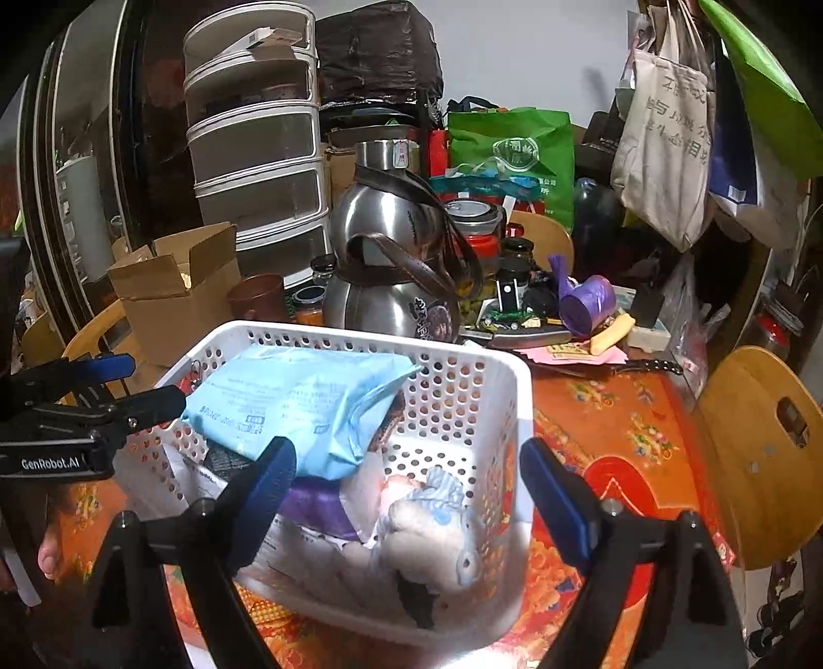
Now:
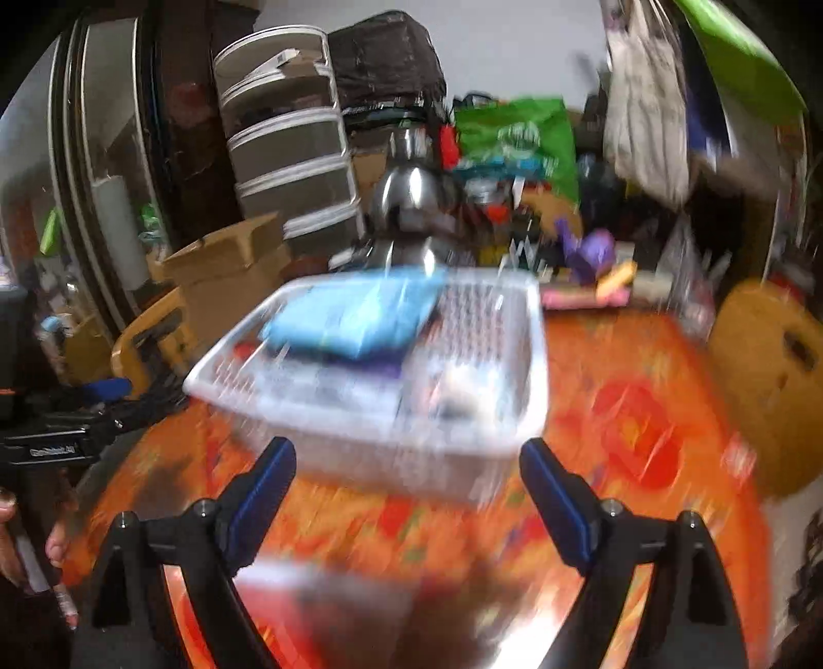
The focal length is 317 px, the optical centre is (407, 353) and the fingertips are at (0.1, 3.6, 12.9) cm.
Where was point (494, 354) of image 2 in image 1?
[466, 429]
